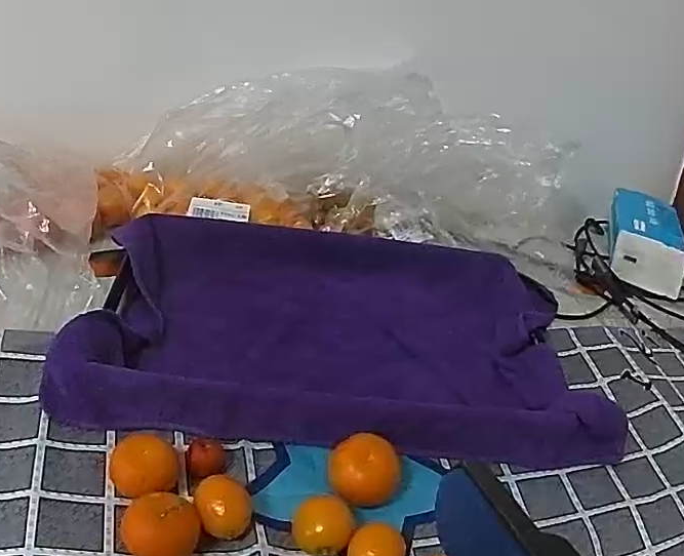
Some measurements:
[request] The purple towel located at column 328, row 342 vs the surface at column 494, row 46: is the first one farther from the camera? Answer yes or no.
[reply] no
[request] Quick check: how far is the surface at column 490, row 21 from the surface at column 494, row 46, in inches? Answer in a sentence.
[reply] The segment joining the surface at column 490, row 21 and the surface at column 494, row 46 has a length of 1.1 inches.
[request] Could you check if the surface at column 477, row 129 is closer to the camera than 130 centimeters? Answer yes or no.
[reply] yes
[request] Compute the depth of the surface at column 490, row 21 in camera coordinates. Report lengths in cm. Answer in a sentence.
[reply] The depth of the surface at column 490, row 21 is 63.1 centimeters.
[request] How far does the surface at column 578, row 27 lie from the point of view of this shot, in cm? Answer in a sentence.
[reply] The surface at column 578, row 27 has a depth from the camera of 65.2 centimeters.
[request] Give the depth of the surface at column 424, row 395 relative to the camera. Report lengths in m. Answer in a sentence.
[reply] The distance between the lens and the surface at column 424, row 395 is 0.442 meters.
